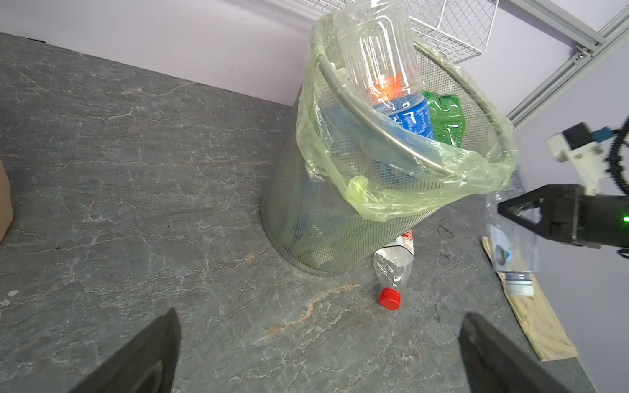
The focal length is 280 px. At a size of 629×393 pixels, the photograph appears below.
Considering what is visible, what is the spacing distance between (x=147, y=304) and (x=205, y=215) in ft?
0.436

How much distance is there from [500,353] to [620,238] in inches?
14.87

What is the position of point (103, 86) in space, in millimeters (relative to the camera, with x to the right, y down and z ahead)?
(-371, -182, 480)

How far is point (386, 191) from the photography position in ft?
0.872

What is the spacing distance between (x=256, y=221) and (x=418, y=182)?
11.58 inches

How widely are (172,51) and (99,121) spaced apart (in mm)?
189

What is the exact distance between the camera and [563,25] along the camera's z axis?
0.590 m

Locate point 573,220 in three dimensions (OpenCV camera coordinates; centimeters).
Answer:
(30.3, 2.5, 33.6)

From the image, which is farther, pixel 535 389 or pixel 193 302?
pixel 193 302

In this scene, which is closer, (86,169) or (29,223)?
(29,223)

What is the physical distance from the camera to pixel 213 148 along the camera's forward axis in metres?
0.510

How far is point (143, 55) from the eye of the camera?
0.528m

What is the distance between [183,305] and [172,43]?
0.446 meters

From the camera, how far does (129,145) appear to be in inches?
17.43

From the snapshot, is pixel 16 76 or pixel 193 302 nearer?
pixel 193 302

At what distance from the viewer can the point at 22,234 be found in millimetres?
330

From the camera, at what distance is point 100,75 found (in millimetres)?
490

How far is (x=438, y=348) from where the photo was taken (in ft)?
1.600

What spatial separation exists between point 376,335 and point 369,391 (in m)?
0.071

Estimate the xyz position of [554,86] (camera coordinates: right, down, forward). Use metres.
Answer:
(0.626, -0.270, 0.721)

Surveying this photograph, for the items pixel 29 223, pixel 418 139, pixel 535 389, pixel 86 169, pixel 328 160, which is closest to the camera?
pixel 535 389

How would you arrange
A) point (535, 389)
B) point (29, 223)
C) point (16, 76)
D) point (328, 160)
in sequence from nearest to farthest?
1. point (535, 389)
2. point (328, 160)
3. point (29, 223)
4. point (16, 76)

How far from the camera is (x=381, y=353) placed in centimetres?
44.1
